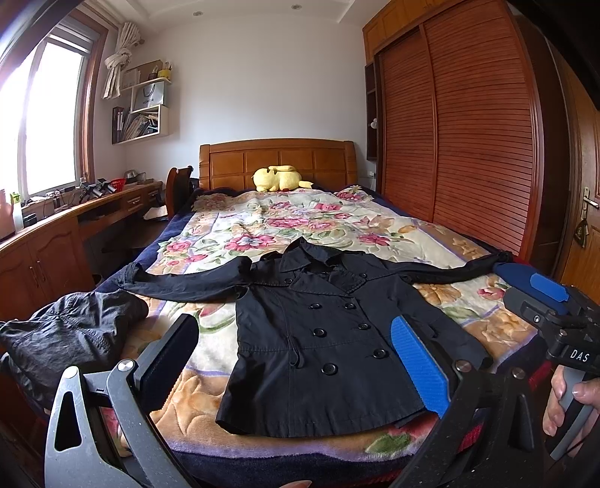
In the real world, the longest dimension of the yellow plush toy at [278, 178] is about 0.36m.
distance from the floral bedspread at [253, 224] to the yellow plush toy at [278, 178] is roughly 0.68m
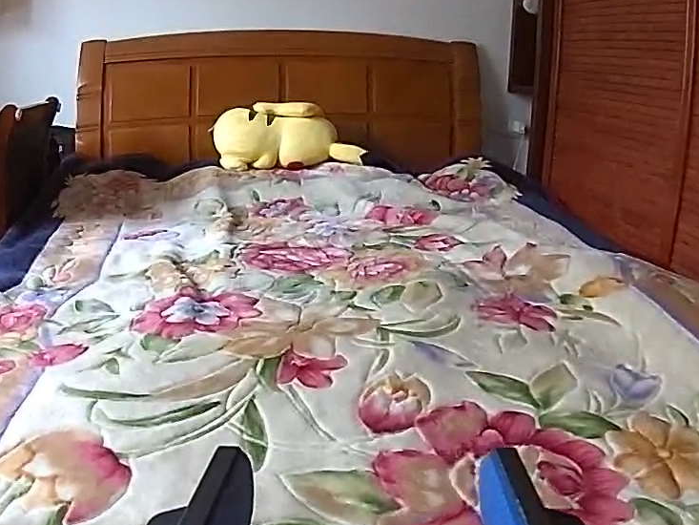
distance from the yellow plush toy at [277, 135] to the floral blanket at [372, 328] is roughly 0.98m
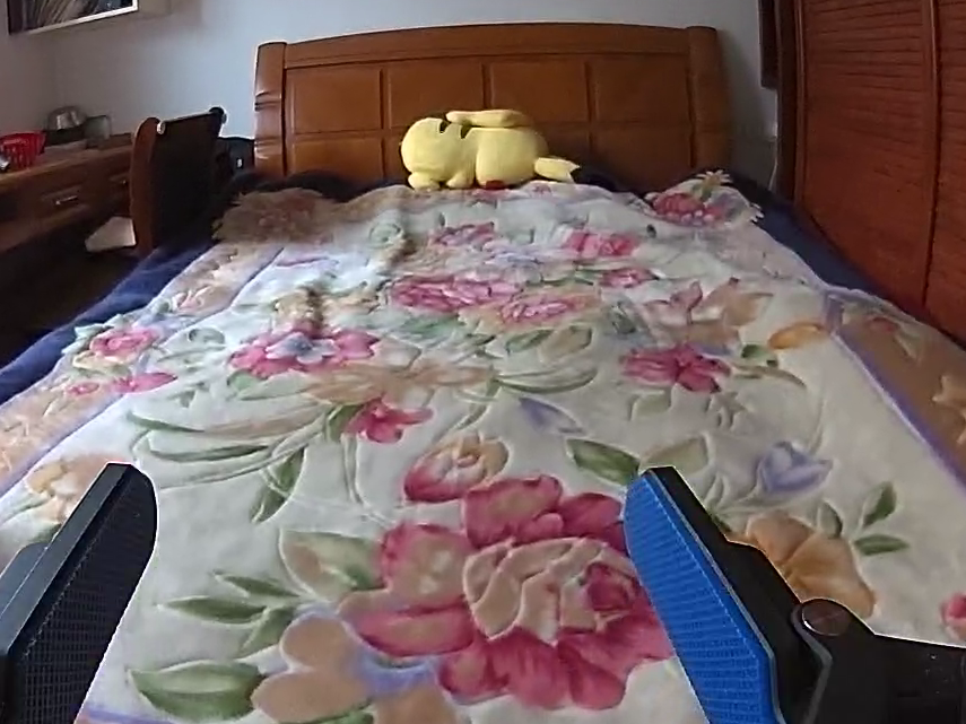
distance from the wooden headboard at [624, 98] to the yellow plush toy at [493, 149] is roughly 0.45m
